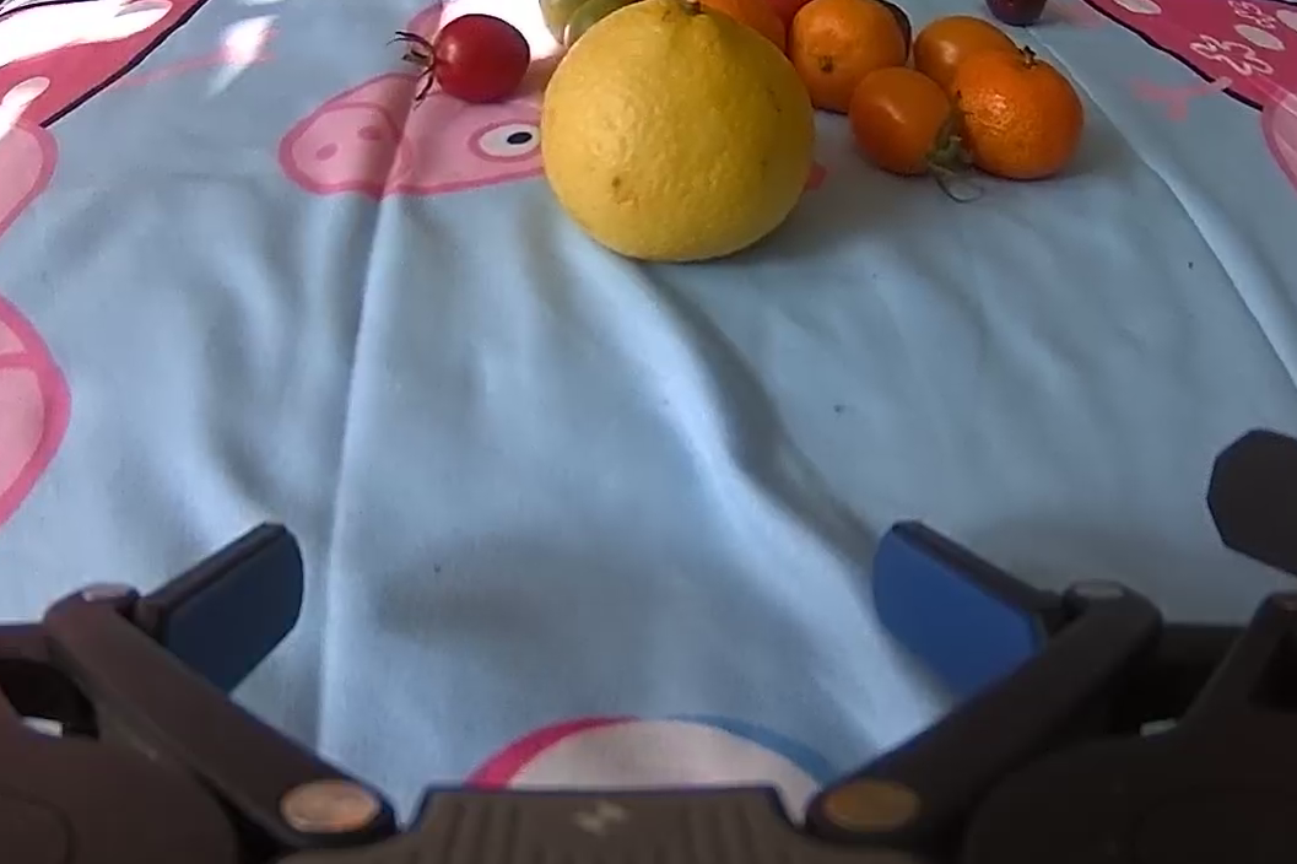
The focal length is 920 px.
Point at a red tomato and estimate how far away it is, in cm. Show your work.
Pixel: (479, 55)
Edges: (425, 73), (527, 45)
Size in pixels = √((527 - 425)² + (73 - 45)²) = 106 px
True size ≈ 3.3 cm
Distance from the camera = focal length × true size / size in pixels = 920 × 3.3 / 106 = 28.6 cm
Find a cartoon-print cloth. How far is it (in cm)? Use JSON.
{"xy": [103, 260], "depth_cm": 22.6}
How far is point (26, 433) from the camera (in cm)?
18.4
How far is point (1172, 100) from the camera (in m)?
0.288
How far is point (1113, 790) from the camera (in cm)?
5.3
